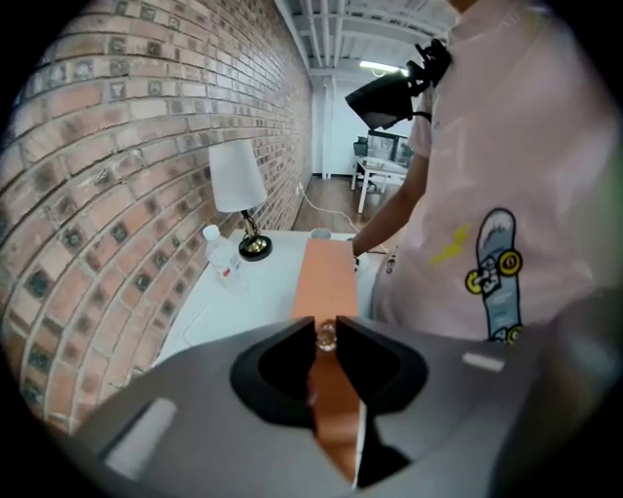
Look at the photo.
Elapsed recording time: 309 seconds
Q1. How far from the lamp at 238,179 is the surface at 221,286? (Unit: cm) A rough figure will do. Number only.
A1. 32

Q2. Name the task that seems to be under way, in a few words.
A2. Handling items on a table with grippers

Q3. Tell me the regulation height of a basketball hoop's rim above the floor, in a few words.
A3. 10 feet (about 3.05 metres)

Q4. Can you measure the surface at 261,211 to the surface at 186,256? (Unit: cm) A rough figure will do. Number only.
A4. 64

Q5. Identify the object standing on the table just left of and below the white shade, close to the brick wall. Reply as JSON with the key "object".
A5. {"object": "clear plastic bottle"}

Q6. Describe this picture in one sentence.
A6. A wrist or gripper camera looks over a white table beside a brick wall, with a person in a light pink shirt with a skateboard design standing on the right.

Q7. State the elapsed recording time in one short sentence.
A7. The elapsed recording time is 309 seconds.

